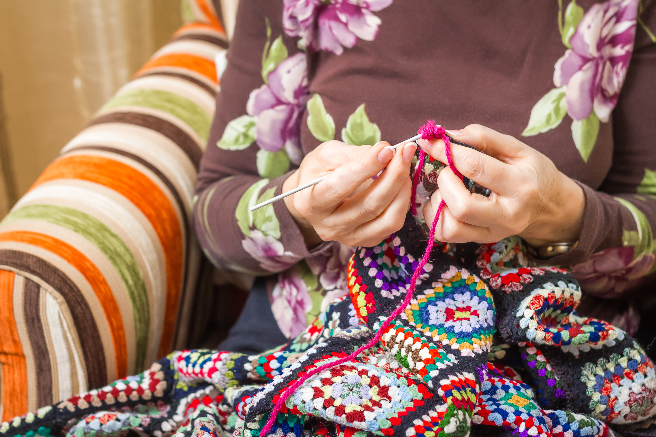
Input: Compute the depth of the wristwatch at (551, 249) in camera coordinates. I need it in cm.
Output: Around 53.6 centimetres.
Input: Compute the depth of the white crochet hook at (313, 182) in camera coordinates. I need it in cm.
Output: Around 46.5 centimetres.
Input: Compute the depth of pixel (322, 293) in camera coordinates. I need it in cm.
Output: Around 60.3 centimetres.
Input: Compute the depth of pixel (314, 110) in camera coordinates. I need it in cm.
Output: Around 58.9 centimetres.
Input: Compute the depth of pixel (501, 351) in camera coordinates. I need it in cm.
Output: Around 48.8 centimetres.
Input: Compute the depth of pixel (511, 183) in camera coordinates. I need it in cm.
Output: Around 44.8 centimetres.
